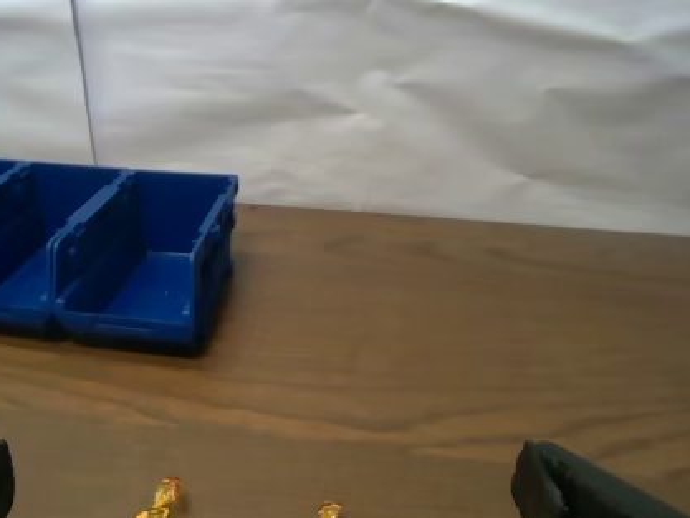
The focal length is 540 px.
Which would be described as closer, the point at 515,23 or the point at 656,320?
the point at 656,320

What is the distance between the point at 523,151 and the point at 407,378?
31.6cm

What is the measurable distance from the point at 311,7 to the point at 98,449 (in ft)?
1.411

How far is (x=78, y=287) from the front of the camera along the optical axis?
1.187 feet

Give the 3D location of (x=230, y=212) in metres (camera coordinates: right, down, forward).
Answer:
(-0.093, -0.037, 0.432)

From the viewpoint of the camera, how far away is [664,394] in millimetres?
397

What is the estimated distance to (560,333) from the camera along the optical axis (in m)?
0.451

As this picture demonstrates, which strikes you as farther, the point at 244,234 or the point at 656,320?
the point at 244,234

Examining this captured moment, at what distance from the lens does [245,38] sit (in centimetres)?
53.1

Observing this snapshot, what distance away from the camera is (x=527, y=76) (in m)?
0.555

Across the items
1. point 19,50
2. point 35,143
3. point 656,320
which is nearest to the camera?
point 656,320

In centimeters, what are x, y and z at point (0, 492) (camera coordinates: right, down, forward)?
(-5.8, 4.0, 8.3)

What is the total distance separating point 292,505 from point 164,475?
0.072 m

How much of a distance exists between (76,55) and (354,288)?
0.372 metres

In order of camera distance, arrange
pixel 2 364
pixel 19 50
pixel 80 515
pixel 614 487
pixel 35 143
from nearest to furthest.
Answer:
pixel 614 487 → pixel 80 515 → pixel 2 364 → pixel 19 50 → pixel 35 143

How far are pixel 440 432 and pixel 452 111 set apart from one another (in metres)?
0.346

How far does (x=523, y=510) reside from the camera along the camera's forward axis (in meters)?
0.101

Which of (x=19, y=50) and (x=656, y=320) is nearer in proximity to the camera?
(x=656, y=320)

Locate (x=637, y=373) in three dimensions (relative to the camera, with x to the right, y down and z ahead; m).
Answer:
(0.207, 0.082, 0.416)

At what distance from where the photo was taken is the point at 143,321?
1.137 ft

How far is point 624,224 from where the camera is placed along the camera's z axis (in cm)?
63.0

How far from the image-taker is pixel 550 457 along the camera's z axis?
93mm

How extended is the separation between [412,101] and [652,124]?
9.19 inches
